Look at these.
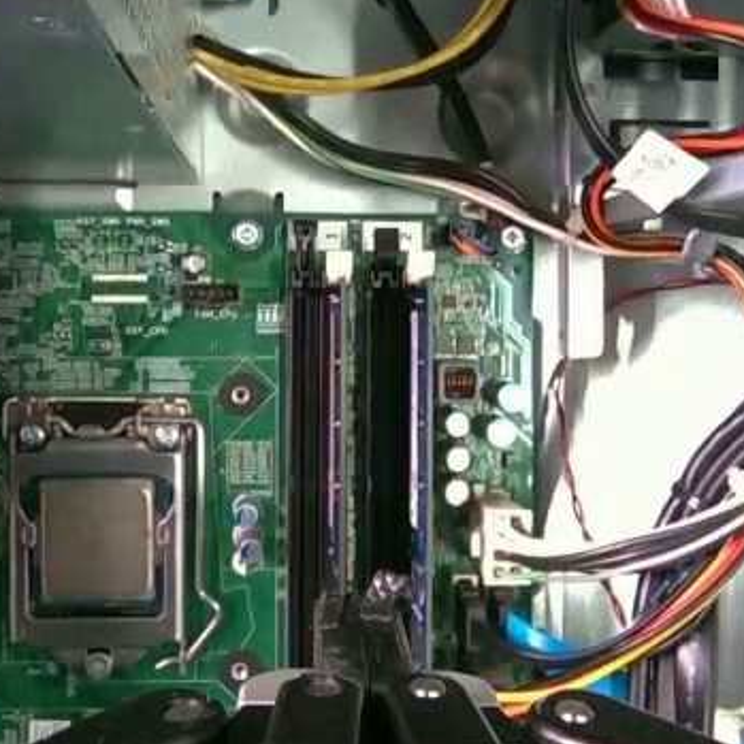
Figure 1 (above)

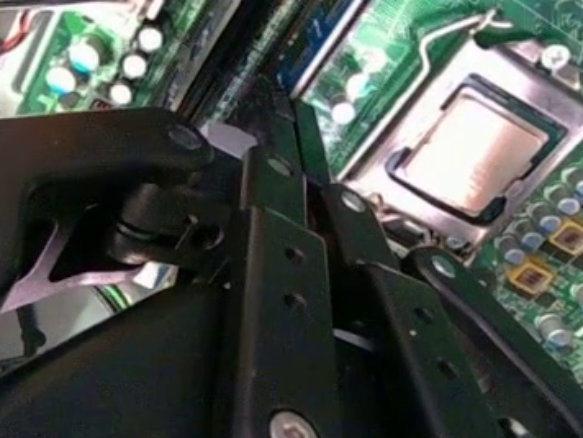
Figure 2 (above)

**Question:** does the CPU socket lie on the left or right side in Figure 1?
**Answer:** Left.

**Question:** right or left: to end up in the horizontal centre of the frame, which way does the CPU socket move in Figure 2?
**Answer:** Left.

